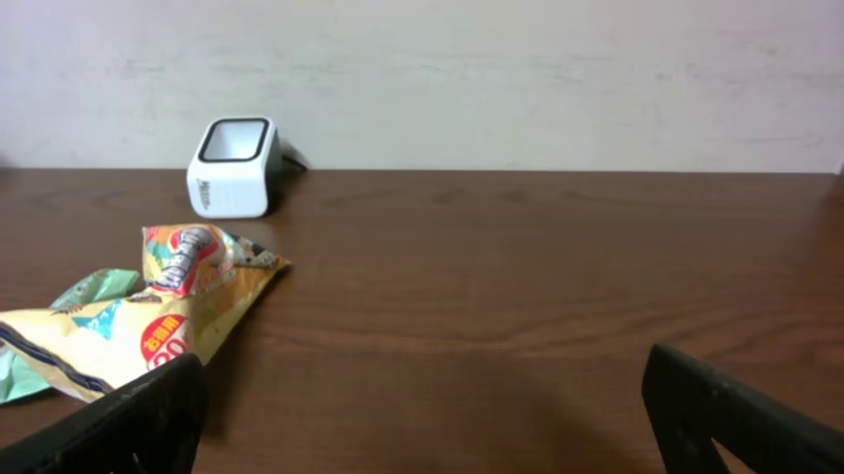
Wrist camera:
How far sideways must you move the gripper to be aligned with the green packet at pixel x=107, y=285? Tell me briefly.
Something like 25.3 cm left.

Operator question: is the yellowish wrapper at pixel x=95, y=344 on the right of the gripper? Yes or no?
No.

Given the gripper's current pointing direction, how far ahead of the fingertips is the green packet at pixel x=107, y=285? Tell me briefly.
Roughly 22.2 cm.

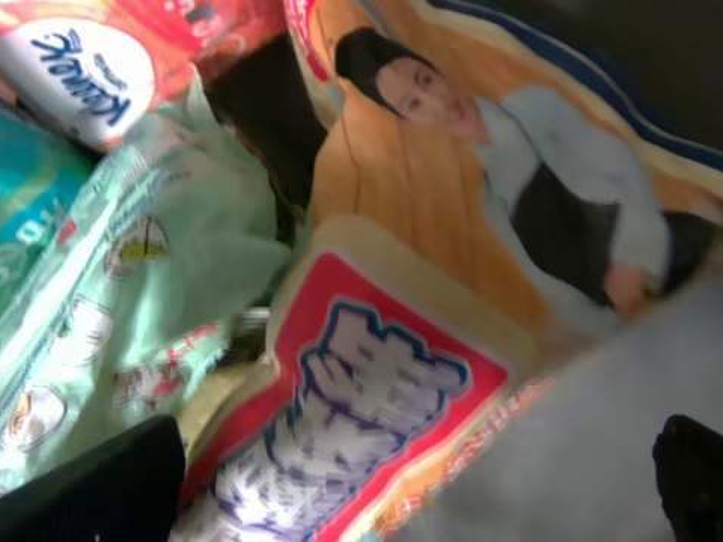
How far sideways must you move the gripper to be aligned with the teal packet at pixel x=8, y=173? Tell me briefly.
Something like 8.5 cm left.

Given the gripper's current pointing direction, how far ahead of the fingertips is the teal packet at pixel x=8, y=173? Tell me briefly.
Roughly 3.0 cm.

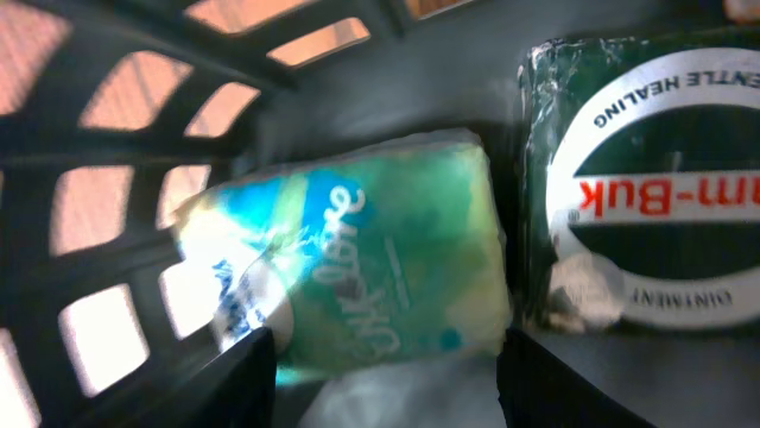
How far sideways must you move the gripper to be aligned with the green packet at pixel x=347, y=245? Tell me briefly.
Something like 0.7 cm left.

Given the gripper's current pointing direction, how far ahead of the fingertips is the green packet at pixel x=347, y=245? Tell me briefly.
Roughly 0.5 cm.

